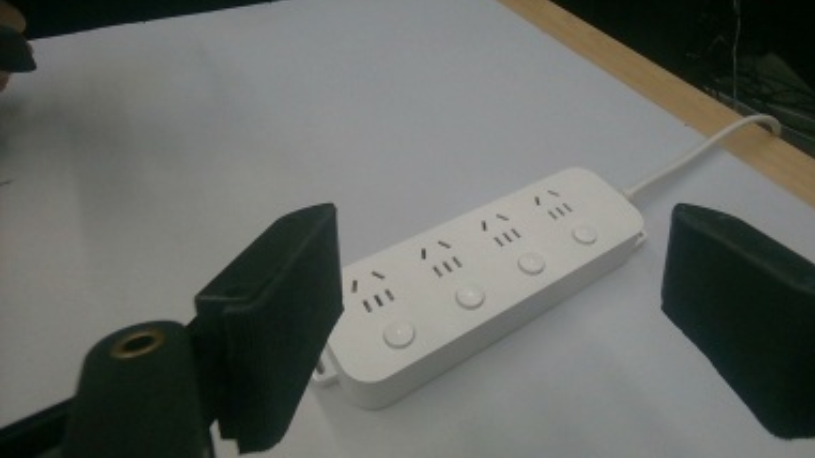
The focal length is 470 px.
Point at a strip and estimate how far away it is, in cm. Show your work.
Pixel: (482, 275)
Edges: (434, 227), (501, 336)
Span in pixels = sqrt((501 - 434)**2 + (336 - 227)**2) = 128 px
True span ~ 7.2 cm
Depth = focal length * true span / span in pixels = 470 * 7.2 / 128 = 26.4 cm
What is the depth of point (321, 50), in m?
0.465
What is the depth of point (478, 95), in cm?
43.0
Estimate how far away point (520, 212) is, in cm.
28.9
